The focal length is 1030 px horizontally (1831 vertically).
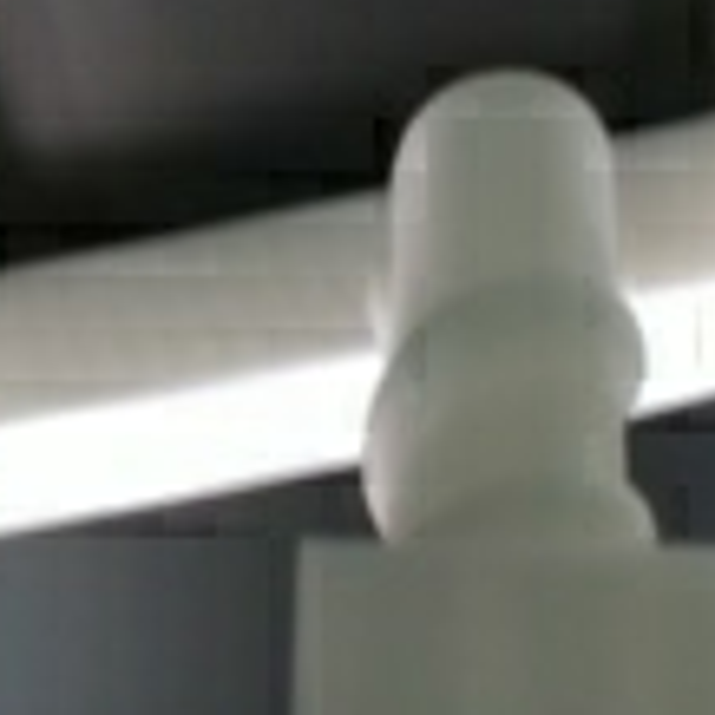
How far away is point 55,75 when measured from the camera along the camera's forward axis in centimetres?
23.1

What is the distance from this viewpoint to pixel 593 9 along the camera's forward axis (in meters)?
0.219

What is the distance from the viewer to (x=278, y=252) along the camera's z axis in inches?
9.25

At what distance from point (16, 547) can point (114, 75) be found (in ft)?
0.338

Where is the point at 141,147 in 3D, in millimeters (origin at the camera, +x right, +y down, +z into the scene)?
(-48, -27, 238)

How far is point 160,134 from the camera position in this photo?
23.7cm

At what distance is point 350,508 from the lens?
288 millimetres

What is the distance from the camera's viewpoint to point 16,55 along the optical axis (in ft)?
0.752

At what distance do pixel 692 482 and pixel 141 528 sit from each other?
0.501 feet

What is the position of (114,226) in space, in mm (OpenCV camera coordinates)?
(-56, -17, 248)

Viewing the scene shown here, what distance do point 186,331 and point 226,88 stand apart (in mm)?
31

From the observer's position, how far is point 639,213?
0.220 m

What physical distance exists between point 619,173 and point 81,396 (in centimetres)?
12.0

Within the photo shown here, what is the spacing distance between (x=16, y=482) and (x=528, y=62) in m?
0.125

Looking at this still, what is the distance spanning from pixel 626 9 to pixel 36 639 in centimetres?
20.2

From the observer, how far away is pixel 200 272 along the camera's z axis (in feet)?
0.778

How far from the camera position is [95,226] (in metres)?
0.248

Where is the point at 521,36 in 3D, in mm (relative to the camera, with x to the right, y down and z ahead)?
(35, -39, 222)
